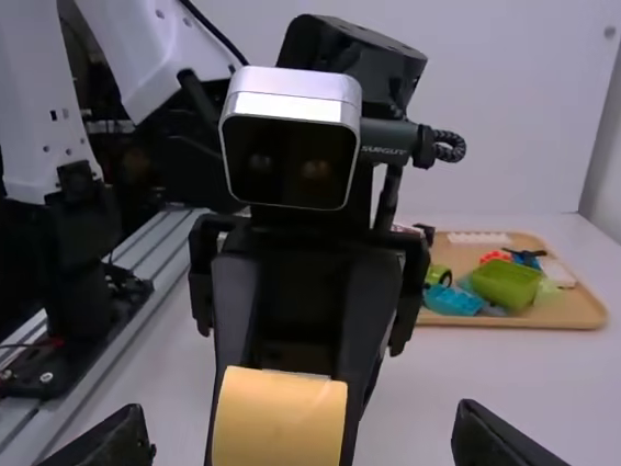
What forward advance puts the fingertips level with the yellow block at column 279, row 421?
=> The along-axis distance from the fingertips to the yellow block at column 279, row 421 works out to 0.6 centimetres.
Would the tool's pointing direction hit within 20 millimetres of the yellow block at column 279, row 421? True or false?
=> true
